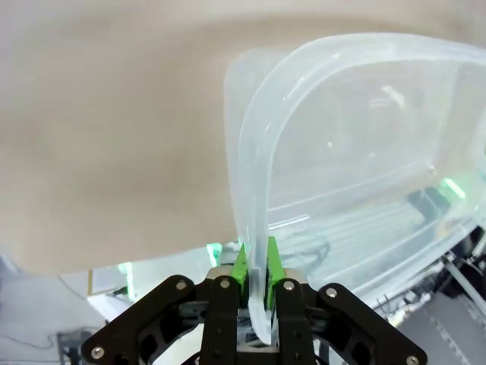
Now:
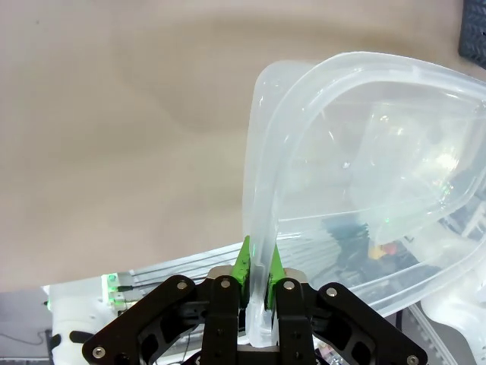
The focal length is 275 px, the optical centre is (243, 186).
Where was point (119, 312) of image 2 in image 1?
hidden
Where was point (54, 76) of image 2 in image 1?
out of view
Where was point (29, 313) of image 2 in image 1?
[41, 313]
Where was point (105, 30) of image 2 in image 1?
out of view
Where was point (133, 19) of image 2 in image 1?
out of view
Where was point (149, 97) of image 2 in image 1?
[397, 16]
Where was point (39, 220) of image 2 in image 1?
[230, 132]
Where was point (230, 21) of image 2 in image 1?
out of view
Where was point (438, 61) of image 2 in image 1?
out of view
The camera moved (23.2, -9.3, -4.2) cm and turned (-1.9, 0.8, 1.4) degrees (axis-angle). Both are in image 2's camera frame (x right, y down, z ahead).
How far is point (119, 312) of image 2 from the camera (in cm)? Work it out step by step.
Match in image 1: hidden, so can't triangulate
Depth by eye ≈ 52.5 cm
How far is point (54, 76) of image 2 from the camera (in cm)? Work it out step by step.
Match in image 1: out of view, so can't triangulate
Depth by eye ≈ 19.3 cm
